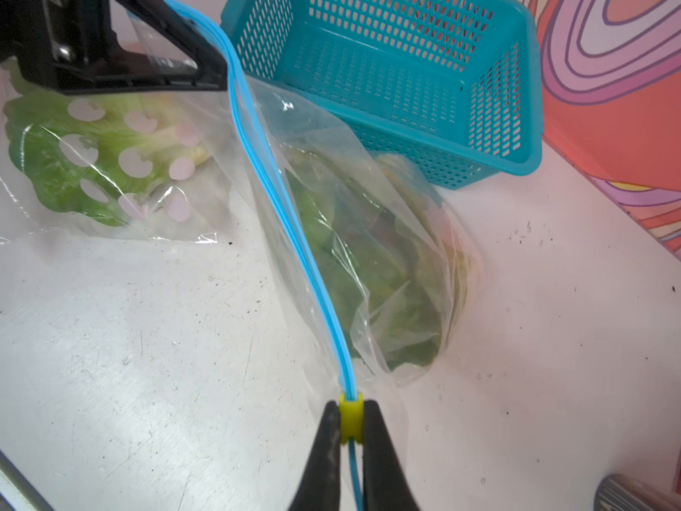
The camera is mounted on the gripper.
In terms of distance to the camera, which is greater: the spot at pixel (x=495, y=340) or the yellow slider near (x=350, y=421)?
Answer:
spot at pixel (x=495, y=340)
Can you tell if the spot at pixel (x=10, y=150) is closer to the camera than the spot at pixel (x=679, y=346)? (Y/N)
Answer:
Y.
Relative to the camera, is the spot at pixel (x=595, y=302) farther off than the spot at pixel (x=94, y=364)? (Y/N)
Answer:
Y.
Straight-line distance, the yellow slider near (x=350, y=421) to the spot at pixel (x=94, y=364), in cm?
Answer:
30.0
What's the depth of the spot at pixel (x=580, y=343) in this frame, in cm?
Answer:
37.2
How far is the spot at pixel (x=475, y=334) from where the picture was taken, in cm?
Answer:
34.9
